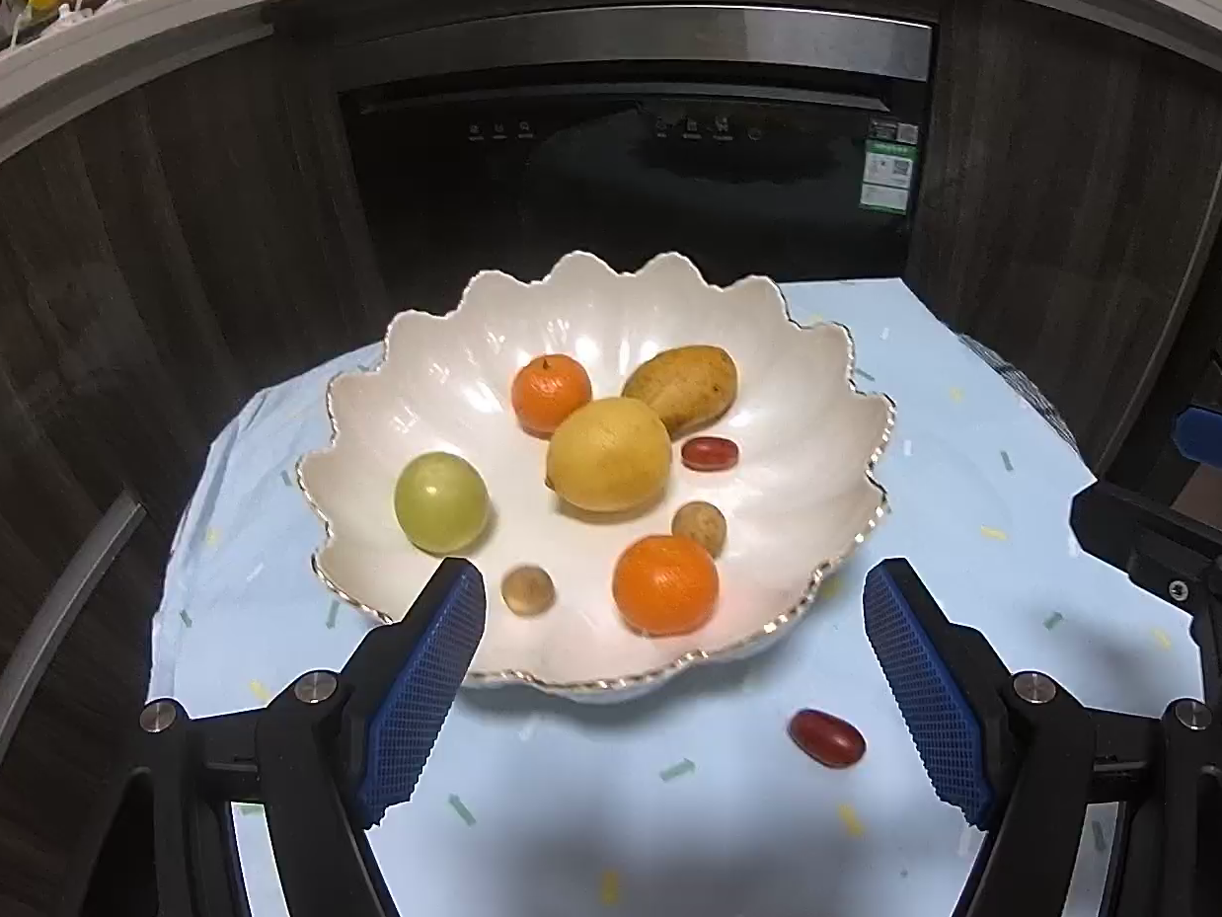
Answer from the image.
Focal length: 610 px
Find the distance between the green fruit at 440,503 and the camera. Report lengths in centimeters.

26.3 cm

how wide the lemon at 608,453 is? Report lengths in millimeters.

60 mm

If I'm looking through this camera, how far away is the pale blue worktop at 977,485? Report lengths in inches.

12.5 in

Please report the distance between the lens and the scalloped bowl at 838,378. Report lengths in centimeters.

31.1 cm

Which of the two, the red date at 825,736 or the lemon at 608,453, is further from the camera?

the lemon

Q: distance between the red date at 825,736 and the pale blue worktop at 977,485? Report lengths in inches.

7.1 in

